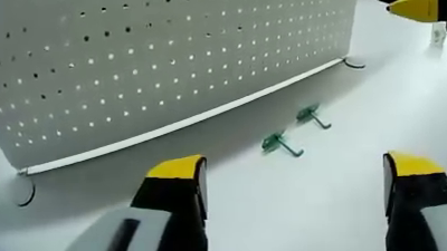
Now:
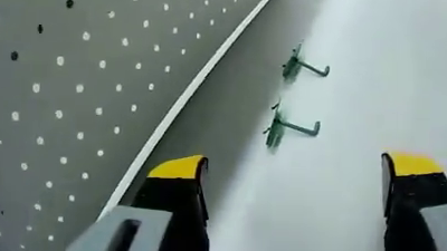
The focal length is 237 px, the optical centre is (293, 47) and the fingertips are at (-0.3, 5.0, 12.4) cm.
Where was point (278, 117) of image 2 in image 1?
[279, 137]
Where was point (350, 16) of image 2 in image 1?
[370, 99]
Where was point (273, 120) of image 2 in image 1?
[274, 136]
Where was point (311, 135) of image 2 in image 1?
[295, 156]
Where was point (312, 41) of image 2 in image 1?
[331, 106]
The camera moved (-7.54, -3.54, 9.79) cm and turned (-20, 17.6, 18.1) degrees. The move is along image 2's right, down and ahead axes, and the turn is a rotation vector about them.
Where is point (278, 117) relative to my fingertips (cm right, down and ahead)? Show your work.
Match in image 1: (279, 137)
Lens distortion: small
Corrected for the turn = (279, 137) rotated by (20, -17.6, -18.1) degrees = (223, 65)
Parallax in x = 223 - 278 = -55 px
Pixels from centre = 223 - 293 = -70 px
Depth = (focal length · move right - pixels from centre · move ahead) / parallax = (237 · (-7.54) - (-70) · 9.79) / (-55) = (-1786.98 - (-685.3)) / (-55) = -1101.68 / (-55) = 20.0 cm
Right of the camera ≈ -1.3 cm
Down from the camera ≈ 6.1 cm
Offset = (right, down, depth) - fingertips = (-1.3, 6.1, 20.0) - (-0.3, 5.0, 12.4) = (-1.0, 1.1, 7.6) cm
Would closing now pinch that exact spot? no
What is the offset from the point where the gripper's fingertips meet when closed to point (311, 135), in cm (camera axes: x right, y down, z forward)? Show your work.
Match in image 1: (295, 156)
Lens distortion: small
Corrected for the turn = (295, 156) rotated by (20, -17.6, -18.1) degrees = (244, 74)
Parallax in x = 244 - 311 = -67 px
Pixels from centre = 244 - 293 = -49 px
Depth = (focal length · move right - pixels from centre · move ahead) / parallax = (237 · (-7.54) - (-49) · 9.79) / (-67) = (-1786.98 - (-479.71)) / (-67) = -1307.27 / (-67) = 19.5 cm
Right of the camera ≈ 1.6 cm
Down from the camera ≈ 7.6 cm
Offset = (right, down, depth) - fingertips = (1.6, 7.6, 19.5) - (-0.3, 5.0, 12.4) = (1.9, 2.6, 7.1) cm
Would closing now pinch that exact spot? no
